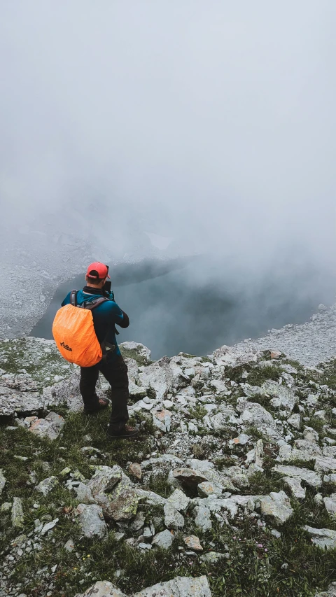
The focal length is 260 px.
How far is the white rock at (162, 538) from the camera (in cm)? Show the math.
Edge pixels: (167, 529), (159, 548)
Actual span ≈ 26.8 cm
Span in the image = √((167 - 159)² + (548 - 529)²) = 21 px
Depth = focal length · actual span / span in the image = 260 · 26.8 / 21 = 331.8 cm
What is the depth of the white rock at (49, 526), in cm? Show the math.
Edge pixels: (40, 532), (58, 519)
Actual span ≈ 30.0 cm
Span in the image = √((58 - 40)² + (532 - 519)²) = 22 px
Depth = focal length · actual span / span in the image = 260 · 30.0 / 22 = 354.5 cm
